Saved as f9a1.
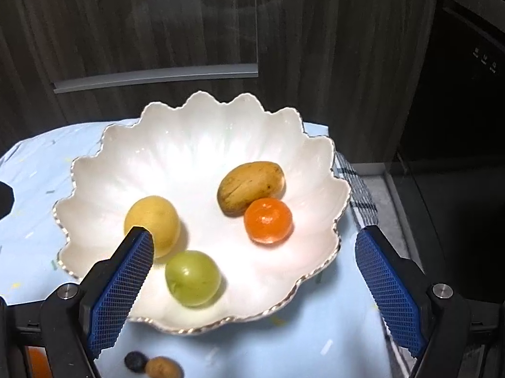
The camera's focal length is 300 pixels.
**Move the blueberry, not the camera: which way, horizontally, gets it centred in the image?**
right

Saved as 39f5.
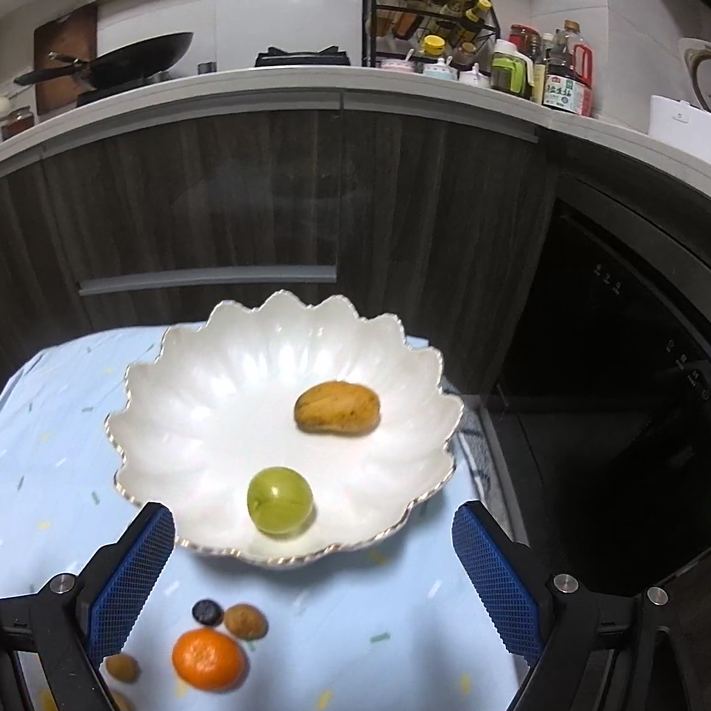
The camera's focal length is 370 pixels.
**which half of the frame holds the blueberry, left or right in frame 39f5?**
left

